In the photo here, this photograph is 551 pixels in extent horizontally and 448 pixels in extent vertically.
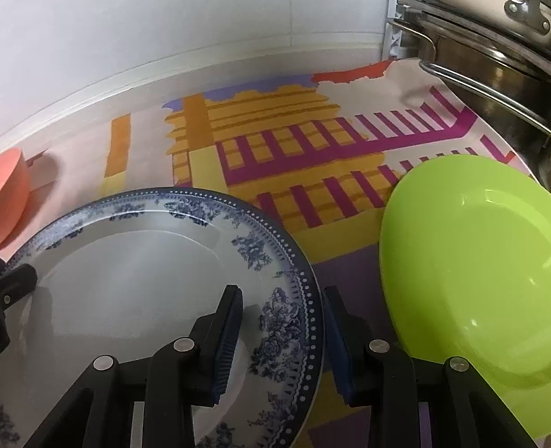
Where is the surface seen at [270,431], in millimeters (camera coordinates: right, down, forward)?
(-2, 77, 82)

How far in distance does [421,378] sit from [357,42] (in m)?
0.364

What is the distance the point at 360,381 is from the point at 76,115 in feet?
1.129

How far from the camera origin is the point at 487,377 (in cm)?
9.3

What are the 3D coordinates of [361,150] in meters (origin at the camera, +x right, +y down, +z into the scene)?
(0.070, -0.060, 0.213)

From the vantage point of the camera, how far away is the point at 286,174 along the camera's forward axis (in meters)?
0.198

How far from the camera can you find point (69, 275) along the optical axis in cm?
13.7

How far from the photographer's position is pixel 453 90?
209mm

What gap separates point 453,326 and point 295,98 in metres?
0.247

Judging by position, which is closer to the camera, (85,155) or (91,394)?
(91,394)

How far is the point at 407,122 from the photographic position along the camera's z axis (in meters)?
0.240

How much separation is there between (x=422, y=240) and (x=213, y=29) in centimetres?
28.1

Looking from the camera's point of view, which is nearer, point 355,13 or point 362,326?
point 362,326

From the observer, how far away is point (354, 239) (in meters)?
0.161

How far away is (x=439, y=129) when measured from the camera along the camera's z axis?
9.21 inches

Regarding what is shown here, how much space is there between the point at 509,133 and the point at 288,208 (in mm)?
247

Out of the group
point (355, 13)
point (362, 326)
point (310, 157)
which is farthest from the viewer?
point (355, 13)

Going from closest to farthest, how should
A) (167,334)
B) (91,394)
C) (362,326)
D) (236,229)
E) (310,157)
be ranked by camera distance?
(91,394) → (362,326) → (167,334) → (236,229) → (310,157)

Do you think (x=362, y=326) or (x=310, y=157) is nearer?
(x=362, y=326)

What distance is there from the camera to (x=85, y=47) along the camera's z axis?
0.640ft

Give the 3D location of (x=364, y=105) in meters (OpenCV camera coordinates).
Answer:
(0.092, -0.123, 0.259)

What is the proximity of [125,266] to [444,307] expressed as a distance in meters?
0.179

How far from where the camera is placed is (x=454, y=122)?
0.230m
